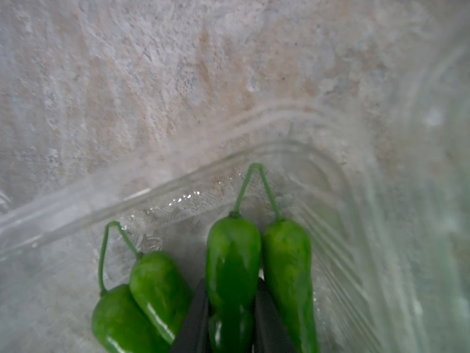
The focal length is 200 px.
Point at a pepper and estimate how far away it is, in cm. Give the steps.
Pixel: (234, 237)
Endpoints: (206, 258), (260, 260)
Size in pixels = sqrt((260 - 206)^2 + (260 - 258)^2) = 54 px
Physical size: about 2.1 cm
Distance = focal length * physical size / size in pixels = 200 * 2.1 / 54 = 7.8 cm
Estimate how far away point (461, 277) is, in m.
0.10
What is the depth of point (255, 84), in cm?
9.3
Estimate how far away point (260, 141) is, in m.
0.10
